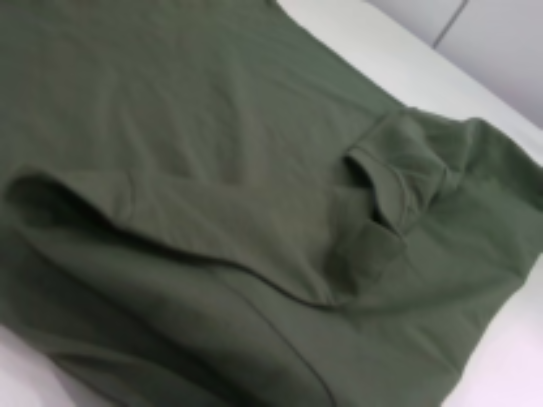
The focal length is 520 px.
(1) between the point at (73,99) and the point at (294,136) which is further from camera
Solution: the point at (294,136)
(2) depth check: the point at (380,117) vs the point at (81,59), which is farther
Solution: the point at (380,117)
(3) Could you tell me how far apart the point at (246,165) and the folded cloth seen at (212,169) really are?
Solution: 2.9 centimeters
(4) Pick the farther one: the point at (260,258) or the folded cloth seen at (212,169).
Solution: the folded cloth seen at (212,169)
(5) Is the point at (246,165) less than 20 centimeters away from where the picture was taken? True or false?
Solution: false
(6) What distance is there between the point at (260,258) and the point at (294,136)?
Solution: 16.2 centimeters
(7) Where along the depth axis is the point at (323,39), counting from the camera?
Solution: 66.8 centimeters
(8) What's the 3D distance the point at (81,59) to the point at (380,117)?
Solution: 28.2 centimeters
